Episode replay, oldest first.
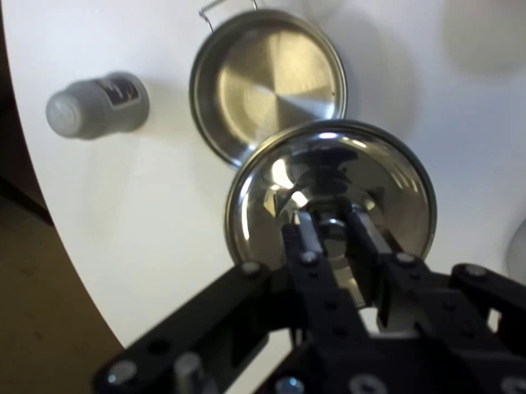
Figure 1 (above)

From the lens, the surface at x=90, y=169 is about 13.5 inches away.
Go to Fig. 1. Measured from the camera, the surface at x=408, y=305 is 4.4 inches away.
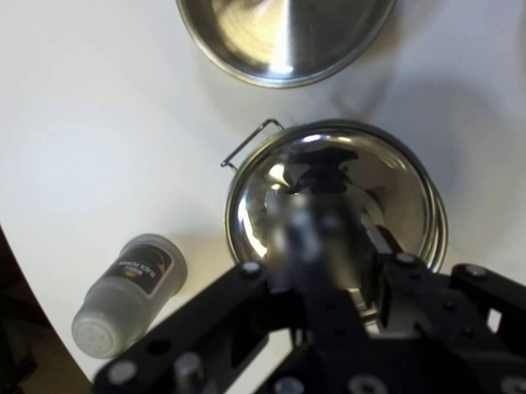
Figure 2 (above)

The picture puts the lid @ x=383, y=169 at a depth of 6.9 inches.
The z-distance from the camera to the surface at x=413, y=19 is 7.5 inches.
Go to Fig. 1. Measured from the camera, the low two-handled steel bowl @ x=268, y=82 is 10.2 inches away.
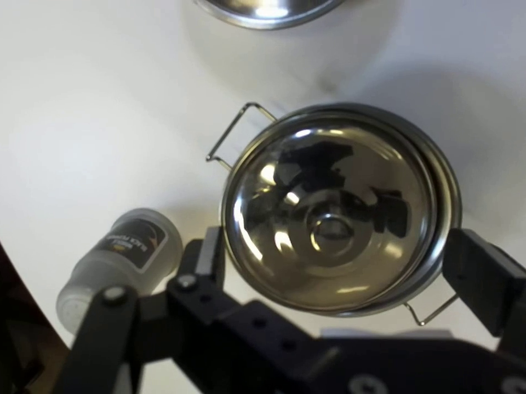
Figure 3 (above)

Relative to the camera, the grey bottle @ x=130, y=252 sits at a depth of 8.0 inches.
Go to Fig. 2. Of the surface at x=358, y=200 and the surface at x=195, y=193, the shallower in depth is the surface at x=358, y=200.
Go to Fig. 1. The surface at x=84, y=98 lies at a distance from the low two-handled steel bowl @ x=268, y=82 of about 4.6 inches.
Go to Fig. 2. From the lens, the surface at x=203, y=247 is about 10.1 inches away.
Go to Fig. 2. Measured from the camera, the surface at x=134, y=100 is 9.2 inches away.
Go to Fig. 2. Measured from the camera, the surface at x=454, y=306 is 3.9 inches away.
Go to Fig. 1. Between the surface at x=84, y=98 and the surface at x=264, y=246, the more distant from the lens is the surface at x=84, y=98.
